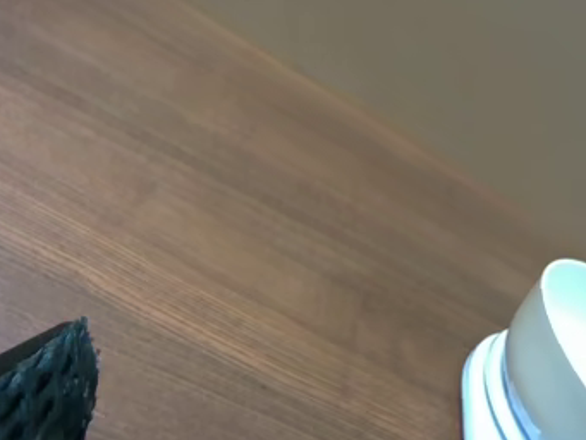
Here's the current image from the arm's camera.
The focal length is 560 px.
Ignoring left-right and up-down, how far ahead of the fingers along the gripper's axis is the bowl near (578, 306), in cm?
About 24.0 cm.
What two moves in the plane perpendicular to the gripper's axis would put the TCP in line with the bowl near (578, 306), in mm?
Right by 150 mm, down by 197 mm.
